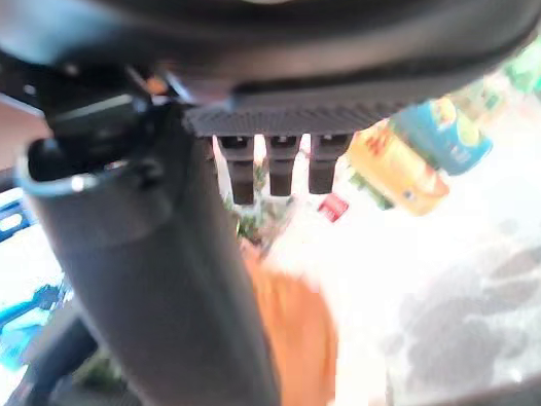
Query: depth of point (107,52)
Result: roughly 1.7 inches
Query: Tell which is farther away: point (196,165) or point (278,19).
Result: point (196,165)
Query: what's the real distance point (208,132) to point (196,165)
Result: roughly 0.5 inches
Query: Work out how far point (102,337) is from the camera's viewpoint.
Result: roughly 2.6 inches
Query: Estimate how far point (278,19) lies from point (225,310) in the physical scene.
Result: roughly 2.3 inches
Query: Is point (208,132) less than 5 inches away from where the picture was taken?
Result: yes
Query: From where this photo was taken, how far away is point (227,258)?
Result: roughly 2.8 inches
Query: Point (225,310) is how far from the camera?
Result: roughly 2.8 inches
